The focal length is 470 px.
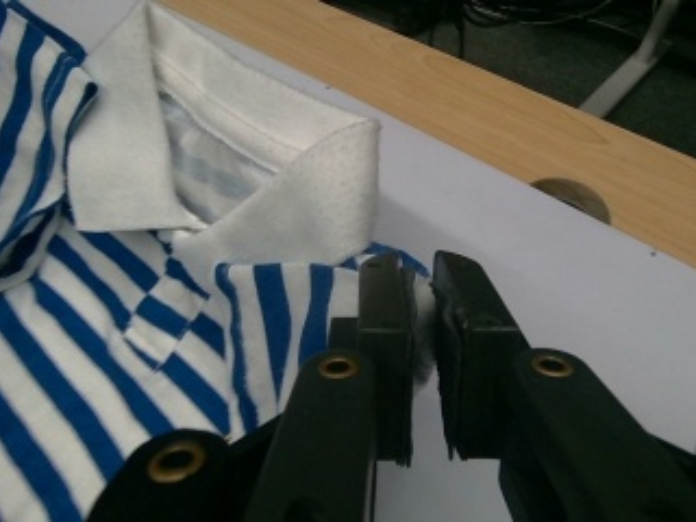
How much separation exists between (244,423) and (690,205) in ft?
0.834

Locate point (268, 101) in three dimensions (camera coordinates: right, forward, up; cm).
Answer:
(-2.5, 15.2, 5.1)

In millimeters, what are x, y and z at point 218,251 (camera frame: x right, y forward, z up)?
(-39, 147, 3)

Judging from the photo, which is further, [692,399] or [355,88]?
[355,88]

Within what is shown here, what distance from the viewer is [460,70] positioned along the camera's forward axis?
0.325m

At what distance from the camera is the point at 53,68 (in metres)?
0.193

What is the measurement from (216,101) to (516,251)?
0.466 feet

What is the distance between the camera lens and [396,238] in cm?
22.3

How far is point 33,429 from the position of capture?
181mm

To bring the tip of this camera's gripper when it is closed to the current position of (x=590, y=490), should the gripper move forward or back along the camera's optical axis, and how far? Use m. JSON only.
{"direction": "back", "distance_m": 0.065}

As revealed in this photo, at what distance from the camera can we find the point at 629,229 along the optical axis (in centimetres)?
24.3

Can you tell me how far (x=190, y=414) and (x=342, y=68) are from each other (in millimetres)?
250

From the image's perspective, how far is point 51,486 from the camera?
170 millimetres

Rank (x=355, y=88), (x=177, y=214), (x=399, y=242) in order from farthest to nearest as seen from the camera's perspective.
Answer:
(x=355, y=88), (x=399, y=242), (x=177, y=214)

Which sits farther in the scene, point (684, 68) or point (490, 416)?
point (684, 68)

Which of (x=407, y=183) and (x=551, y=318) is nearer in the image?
(x=551, y=318)

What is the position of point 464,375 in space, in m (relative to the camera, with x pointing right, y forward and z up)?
(0.019, 0.076, -0.019)

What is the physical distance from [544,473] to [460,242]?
0.165m

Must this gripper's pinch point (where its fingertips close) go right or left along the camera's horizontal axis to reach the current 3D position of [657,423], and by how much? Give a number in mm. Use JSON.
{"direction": "right", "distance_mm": 99}

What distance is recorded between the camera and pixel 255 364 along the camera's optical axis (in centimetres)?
13.8

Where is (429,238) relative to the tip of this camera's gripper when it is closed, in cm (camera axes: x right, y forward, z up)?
(2.3, 11.0, 1.7)

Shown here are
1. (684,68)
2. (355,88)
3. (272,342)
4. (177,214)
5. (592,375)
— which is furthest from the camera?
(684,68)

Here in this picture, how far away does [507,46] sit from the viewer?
4.859ft

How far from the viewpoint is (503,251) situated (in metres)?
0.215

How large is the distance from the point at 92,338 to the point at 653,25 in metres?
1.616

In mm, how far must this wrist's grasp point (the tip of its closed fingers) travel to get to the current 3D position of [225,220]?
59
